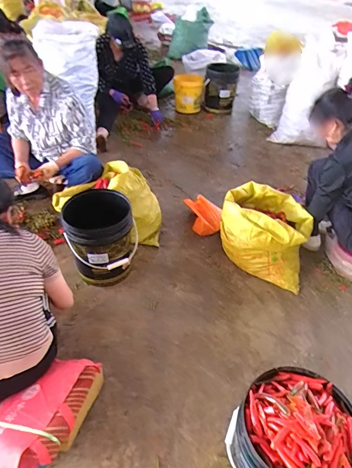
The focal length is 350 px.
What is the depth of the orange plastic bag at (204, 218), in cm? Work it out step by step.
Edge pixels: (198, 195), (211, 235)
True size ≈ 23.7 cm
Size in the image = √((211 - 198)² + (235 - 195)²) = 42 px
Distance from the camera = focal length × true size / size in the image = 350 × 23.7 / 42 = 197.5 cm
